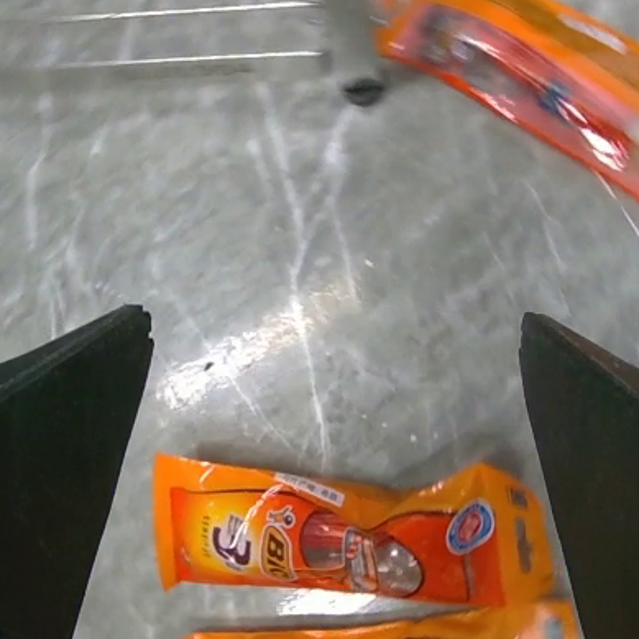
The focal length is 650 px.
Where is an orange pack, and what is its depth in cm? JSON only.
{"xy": [564, 76], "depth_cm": 31.7}
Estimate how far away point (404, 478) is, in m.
0.314
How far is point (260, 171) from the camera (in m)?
0.344
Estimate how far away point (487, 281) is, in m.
0.326
